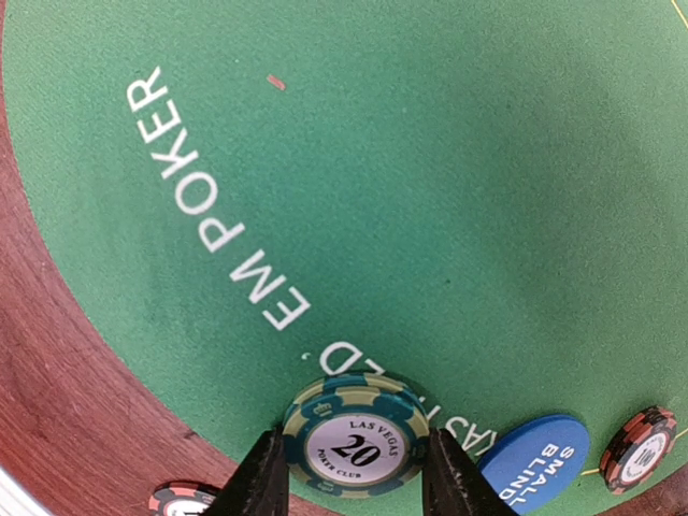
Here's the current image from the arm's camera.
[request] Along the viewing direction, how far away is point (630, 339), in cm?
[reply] ~9.7 centimetres
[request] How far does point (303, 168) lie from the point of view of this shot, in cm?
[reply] ~7.9 centimetres
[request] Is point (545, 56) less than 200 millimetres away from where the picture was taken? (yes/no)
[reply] yes
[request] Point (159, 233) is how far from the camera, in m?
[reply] ~0.079 metres
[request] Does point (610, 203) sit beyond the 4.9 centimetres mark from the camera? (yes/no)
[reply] yes
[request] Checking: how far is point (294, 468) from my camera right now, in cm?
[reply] ~8.8 centimetres
